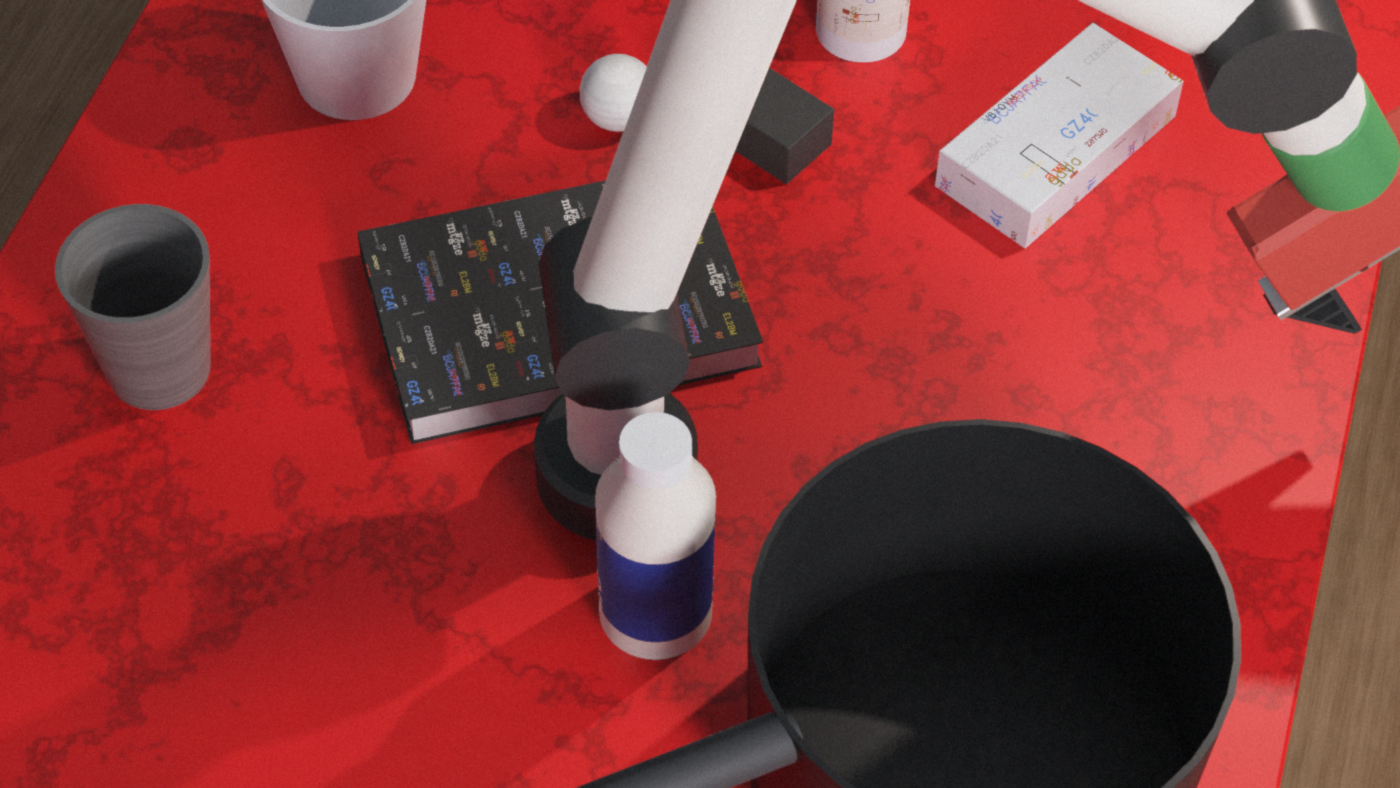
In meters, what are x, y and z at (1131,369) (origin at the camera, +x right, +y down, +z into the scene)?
(0.211, -0.012, 1.298)

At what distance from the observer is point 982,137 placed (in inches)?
53.04

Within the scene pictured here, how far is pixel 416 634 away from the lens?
1.204 metres

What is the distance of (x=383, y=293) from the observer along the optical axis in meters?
1.294

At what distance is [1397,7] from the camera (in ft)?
4.742

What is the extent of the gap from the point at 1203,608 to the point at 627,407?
0.260 m

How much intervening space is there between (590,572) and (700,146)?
0.263m

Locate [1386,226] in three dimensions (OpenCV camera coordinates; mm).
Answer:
(295, -72, 1143)

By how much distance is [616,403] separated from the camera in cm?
115.2

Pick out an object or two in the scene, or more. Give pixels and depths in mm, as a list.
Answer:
- cup [136,282]: 1275 mm
- ball [611,90]: 1354 mm

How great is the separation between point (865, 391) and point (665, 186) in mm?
262

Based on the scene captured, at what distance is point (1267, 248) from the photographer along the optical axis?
1128mm

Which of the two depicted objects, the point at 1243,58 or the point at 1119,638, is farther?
the point at 1119,638

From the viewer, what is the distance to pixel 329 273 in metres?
1.327

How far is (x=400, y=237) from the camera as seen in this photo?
1.315 meters

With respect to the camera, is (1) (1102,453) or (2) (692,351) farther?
(2) (692,351)

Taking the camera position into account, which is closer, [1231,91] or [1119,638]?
[1231,91]

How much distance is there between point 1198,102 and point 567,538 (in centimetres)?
42.7
